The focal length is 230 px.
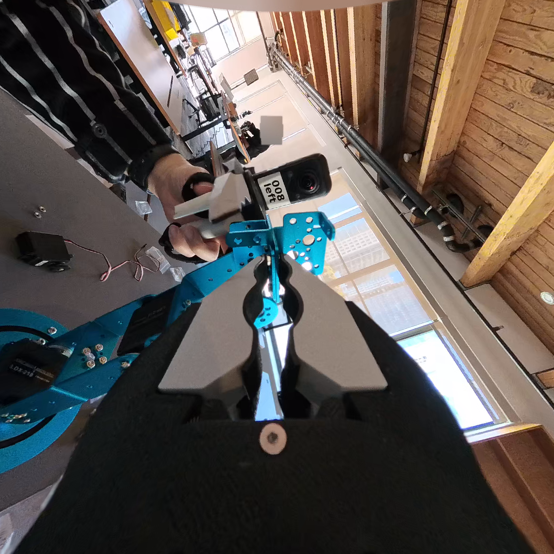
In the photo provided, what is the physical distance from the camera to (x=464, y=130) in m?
2.53

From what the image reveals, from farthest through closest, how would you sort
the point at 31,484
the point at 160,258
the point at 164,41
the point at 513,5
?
the point at 164,41
the point at 513,5
the point at 160,258
the point at 31,484

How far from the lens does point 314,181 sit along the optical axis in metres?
0.26

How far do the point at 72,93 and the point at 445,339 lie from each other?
3.88 m

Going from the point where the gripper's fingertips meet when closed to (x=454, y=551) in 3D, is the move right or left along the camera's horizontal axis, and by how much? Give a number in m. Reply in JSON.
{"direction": "right", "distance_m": 0.030}

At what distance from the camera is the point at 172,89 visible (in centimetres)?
233.0

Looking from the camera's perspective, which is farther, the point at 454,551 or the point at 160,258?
the point at 160,258

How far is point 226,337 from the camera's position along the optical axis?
0.261 feet

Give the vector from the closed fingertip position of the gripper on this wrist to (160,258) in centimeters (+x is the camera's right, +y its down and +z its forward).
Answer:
(-27.5, -3.0, 39.8)

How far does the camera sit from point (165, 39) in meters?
2.63

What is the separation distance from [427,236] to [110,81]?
4.24m

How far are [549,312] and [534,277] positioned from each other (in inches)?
14.93

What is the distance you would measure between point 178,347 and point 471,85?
334.8 cm

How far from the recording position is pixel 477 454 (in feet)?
7.66

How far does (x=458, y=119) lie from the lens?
2430 millimetres

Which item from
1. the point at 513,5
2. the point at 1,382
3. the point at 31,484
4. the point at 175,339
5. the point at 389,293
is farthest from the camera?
the point at 389,293

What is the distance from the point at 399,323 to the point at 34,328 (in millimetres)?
3856

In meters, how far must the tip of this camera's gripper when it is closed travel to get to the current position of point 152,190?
0.20

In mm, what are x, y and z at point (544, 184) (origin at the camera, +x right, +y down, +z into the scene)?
(1930, -669, 1676)

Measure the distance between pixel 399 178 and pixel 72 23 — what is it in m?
3.85

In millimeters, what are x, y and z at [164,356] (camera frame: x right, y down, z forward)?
(-35, 25, 73)

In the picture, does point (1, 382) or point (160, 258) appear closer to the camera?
point (1, 382)

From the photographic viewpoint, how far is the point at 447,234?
2752mm

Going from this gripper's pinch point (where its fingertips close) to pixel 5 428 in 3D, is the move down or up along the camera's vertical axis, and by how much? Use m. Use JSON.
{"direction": "down", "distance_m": 0.124}

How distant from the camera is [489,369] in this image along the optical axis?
2.63 metres

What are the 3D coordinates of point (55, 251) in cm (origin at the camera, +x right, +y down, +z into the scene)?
(-29.5, -3.4, 30.9)

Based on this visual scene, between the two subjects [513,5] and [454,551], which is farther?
[513,5]
